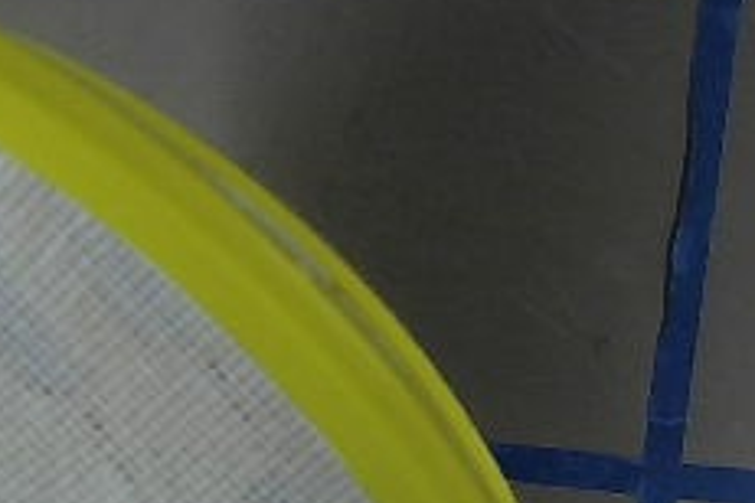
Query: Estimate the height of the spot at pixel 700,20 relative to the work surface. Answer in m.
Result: 0.000
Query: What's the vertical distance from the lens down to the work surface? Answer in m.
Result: 0.383
